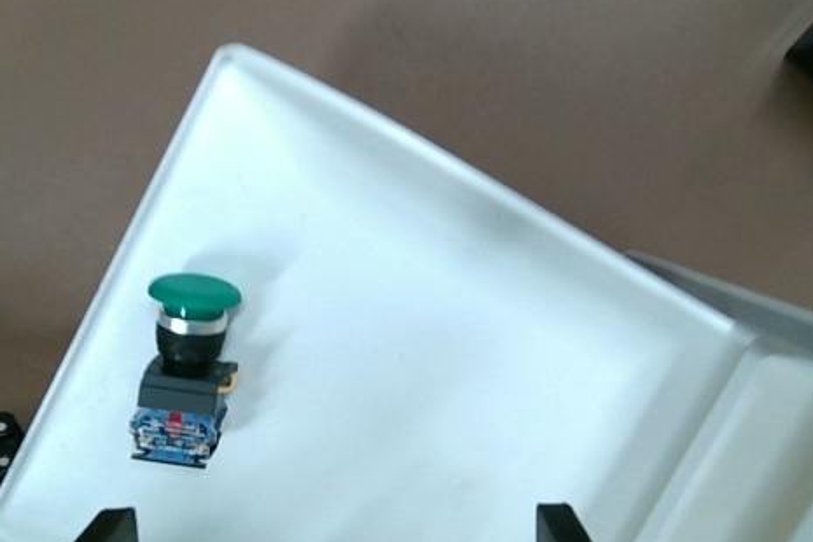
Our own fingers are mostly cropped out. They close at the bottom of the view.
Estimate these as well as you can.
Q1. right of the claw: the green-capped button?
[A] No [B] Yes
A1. [A] No

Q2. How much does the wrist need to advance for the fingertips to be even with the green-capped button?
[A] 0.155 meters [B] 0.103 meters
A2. [B] 0.103 meters

